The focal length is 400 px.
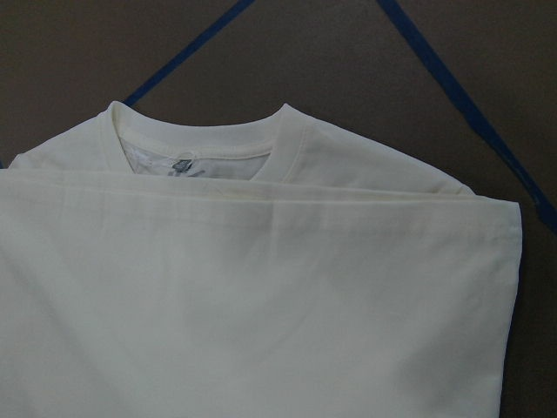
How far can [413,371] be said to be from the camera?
0.242m

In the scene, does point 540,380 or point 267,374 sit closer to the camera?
point 540,380

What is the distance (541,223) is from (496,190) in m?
0.030

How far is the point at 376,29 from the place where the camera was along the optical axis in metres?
0.283

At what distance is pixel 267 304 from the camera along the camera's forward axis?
0.286m

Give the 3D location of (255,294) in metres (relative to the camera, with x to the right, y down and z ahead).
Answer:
(-0.017, 0.063, 0.290)

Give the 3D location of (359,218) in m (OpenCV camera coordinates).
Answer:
(0.053, 0.007, 0.270)

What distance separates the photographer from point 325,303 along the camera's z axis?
10.69 inches

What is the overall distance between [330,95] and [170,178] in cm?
14.4

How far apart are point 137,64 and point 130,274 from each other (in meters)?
0.188

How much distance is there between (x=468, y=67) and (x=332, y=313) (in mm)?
181

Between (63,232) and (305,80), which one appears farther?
(63,232)

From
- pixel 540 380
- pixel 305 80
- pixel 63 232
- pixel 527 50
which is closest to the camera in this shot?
pixel 540 380

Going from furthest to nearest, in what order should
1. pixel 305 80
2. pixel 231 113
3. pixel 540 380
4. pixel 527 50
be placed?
pixel 231 113 > pixel 305 80 > pixel 527 50 > pixel 540 380

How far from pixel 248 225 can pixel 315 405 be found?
130 mm

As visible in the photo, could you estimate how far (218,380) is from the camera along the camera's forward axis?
0.955ft

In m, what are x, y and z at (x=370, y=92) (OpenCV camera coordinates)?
(0.063, -0.079, 0.278)

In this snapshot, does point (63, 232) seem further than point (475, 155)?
Yes

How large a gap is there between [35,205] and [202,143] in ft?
0.618

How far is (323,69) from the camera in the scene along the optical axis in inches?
11.58

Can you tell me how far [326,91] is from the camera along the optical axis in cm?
29.1

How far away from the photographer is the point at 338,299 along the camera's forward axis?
0.268 m

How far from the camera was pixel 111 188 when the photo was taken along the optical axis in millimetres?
351
